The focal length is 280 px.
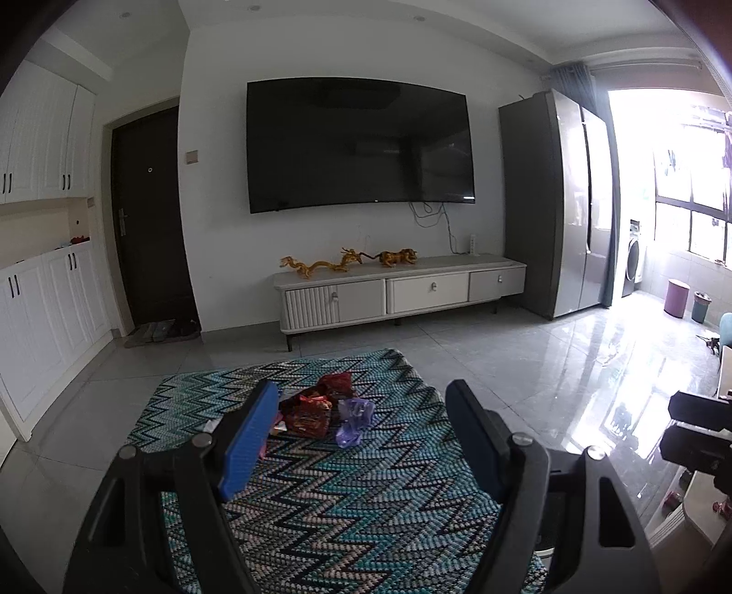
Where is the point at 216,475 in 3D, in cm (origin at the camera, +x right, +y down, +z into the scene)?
(-4.1, 4.7, 6.0)

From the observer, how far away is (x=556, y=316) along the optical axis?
1846 mm

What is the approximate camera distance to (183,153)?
4.375 feet

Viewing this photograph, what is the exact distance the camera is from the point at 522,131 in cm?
161.2

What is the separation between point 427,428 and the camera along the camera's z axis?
15.69 inches

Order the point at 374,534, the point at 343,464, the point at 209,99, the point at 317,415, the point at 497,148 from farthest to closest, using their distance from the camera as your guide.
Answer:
the point at 497,148 → the point at 209,99 → the point at 317,415 → the point at 343,464 → the point at 374,534

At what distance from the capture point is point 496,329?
176.7cm

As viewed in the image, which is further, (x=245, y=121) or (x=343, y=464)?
(x=245, y=121)

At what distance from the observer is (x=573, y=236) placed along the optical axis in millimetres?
1577

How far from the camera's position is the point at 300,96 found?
1350mm

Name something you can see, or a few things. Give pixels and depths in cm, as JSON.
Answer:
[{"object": "blue zigzag cloth", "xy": [347, 494], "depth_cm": 30.0}, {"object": "TV cabinet", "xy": [397, 288], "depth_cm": 170.7}, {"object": "crumpled purple bag", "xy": [354, 418], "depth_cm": 39.5}]

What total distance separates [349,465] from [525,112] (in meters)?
2.44

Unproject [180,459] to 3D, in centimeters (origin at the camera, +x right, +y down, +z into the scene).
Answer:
(-5.3, 4.4, 6.0)

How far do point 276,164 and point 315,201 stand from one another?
34.4 centimetres

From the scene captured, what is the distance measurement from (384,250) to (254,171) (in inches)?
39.32

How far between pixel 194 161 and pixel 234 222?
0.51 meters

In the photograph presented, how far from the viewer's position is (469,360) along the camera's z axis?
1.43m

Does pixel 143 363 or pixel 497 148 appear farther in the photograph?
pixel 497 148
